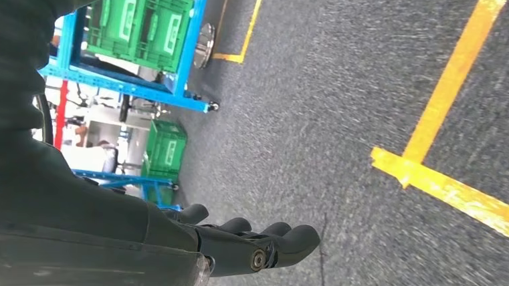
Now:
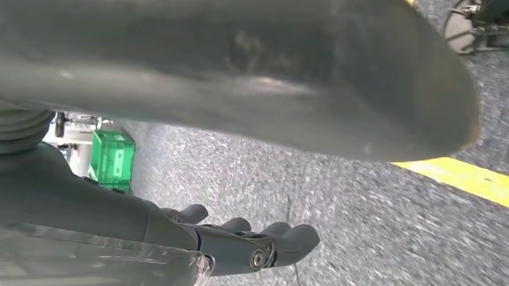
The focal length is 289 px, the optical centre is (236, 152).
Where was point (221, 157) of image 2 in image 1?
[264, 163]
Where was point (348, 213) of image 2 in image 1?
[386, 245]
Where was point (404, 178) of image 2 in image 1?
[454, 220]
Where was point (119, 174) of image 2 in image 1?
[170, 163]
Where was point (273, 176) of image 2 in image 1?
[313, 191]
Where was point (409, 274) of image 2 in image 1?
out of view
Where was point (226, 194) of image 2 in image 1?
[265, 200]
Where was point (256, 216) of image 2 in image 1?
hidden
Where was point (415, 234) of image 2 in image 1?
[459, 284]
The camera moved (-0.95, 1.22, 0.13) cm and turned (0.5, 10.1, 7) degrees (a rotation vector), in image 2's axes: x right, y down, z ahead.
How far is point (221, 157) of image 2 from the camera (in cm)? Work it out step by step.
In image 1: (264, 163)
Lens distortion: small
Without the rotation = (264, 163) rotated by (-0.5, -10.1, -7) degrees = (214, 165)
Shift in y = 165 - 157 = 8 px, too small to triangulate
Depth by eye ≈ 44.1 cm
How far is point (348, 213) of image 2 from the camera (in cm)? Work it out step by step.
In image 1: (386, 245)
Lens distortion: small
Without the rotation = (386, 245) rotated by (-0.5, -10.1, -7) degrees = (336, 226)
Shift in y = 226 - 213 = 13 px
Pixels from centre = 226 - 152 = 74 px
Depth = (focal length · move down - pixels from centre · move ahead) / shift = (289 · 1.22 - 74 · 0.13) / 13 = (352.58 - 9.62) / 13 = 342.96 / 13 = 26.4 cm
